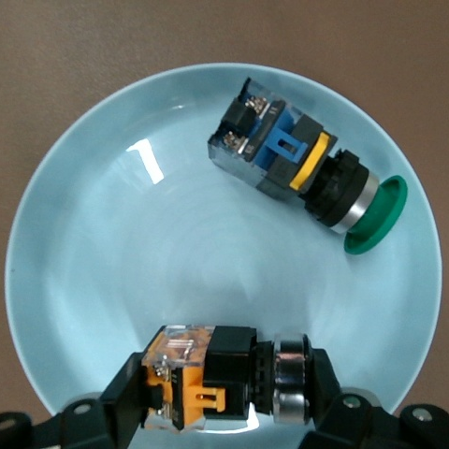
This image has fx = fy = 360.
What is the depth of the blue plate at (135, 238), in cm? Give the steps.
Real size ≈ 18.0 cm
Edges: (10, 238), (436, 236)
Size in pixels = √((436 − 10)² + (238 − 236)²) = 426 px
Distance = focal length × real size ÷ size in pixels = 360 × 18.0 ÷ 426 = 15.2 cm
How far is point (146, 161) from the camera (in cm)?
16.5
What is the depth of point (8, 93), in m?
0.16
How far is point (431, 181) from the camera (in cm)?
17.7
